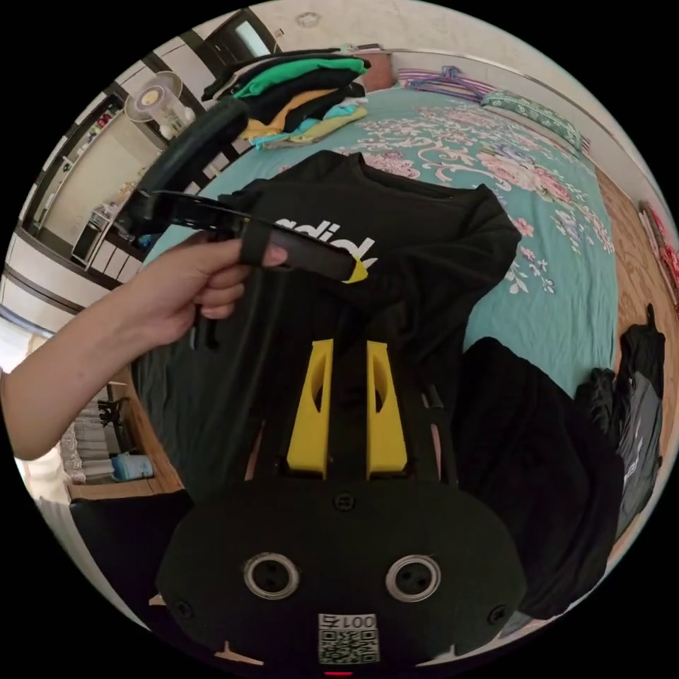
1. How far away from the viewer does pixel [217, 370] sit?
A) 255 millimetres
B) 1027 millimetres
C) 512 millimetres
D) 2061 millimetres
A
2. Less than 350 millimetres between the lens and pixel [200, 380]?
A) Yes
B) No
A
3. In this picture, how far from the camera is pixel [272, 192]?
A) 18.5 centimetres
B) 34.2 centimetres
B
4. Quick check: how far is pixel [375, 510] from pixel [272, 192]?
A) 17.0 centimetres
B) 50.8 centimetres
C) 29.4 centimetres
B
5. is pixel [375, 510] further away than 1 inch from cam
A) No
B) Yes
B
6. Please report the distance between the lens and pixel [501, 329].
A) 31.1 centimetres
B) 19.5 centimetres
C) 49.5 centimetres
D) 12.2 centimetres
B
